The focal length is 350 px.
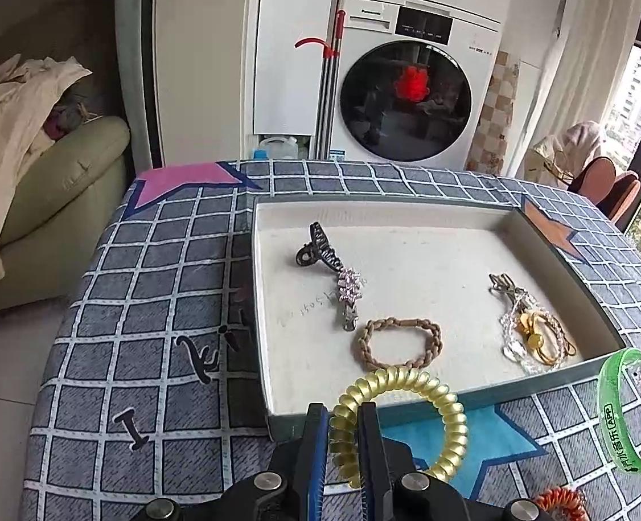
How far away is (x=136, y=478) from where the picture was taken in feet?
0.51

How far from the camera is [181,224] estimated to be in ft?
1.14

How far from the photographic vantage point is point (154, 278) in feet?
0.94

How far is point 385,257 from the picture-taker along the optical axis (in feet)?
1.03

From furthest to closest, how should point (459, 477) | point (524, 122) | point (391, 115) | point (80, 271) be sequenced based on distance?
point (524, 122)
point (391, 115)
point (80, 271)
point (459, 477)

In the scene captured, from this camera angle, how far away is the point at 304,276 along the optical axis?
287mm

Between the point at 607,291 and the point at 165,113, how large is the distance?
111.2cm

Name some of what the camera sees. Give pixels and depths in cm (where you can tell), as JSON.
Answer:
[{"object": "crystal clip", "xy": [348, 292], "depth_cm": 26.3}, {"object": "grey jewelry tray", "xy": [260, 304], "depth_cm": 23.4}, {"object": "yellow spiral hair tie", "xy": [435, 397]}, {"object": "braided brown band", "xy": [399, 341]}, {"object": "orange spiral hair tie", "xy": [565, 509]}, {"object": "washing machine", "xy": [408, 87], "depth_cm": 116.0}]

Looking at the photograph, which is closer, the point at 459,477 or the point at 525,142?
the point at 459,477

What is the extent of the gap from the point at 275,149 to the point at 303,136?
12.0 centimetres

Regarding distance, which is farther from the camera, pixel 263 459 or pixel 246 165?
pixel 246 165

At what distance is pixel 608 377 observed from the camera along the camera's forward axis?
0.13m

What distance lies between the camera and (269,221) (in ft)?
1.09

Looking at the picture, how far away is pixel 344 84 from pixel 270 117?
0.31 m

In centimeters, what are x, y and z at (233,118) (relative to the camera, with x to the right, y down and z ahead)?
(-25.8, -42.6, 96.1)

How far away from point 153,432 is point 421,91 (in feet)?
4.34

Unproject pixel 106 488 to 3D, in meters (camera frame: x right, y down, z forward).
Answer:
(-0.131, 0.125, 0.146)

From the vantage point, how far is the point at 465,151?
53.12 inches
